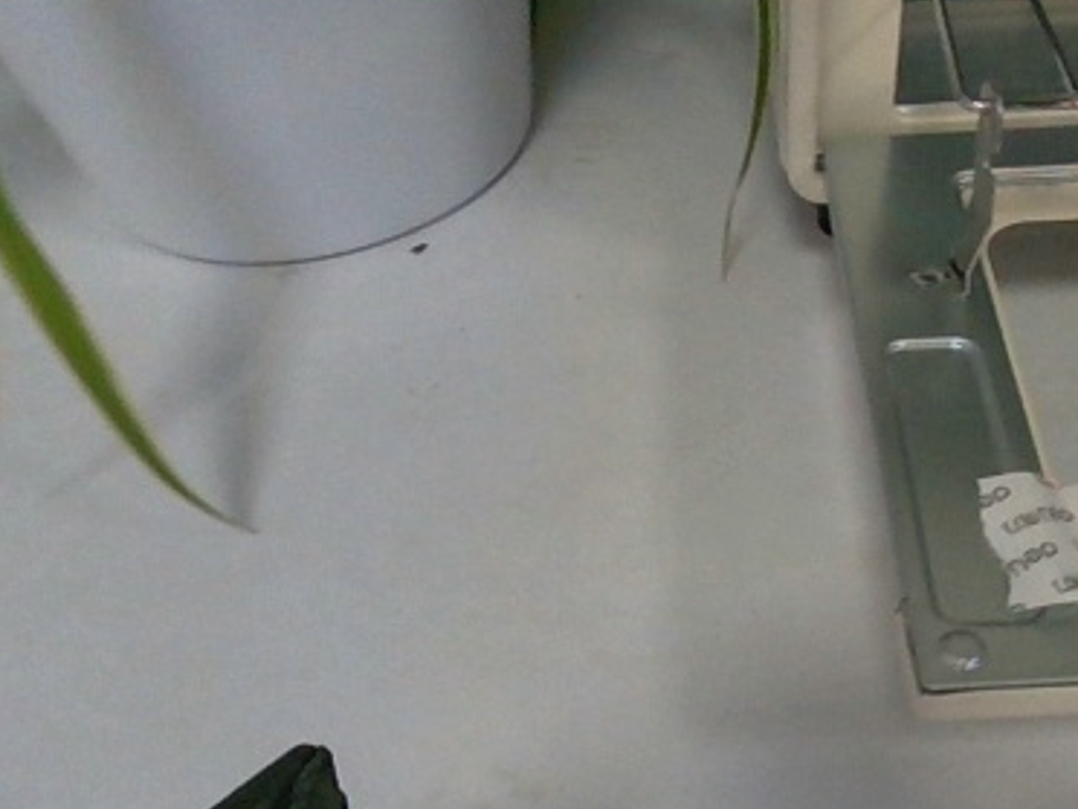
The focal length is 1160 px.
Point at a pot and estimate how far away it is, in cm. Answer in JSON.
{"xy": [256, 39], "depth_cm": 27.3}
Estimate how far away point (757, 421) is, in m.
0.284
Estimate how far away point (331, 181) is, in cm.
31.4
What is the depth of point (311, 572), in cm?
25.8
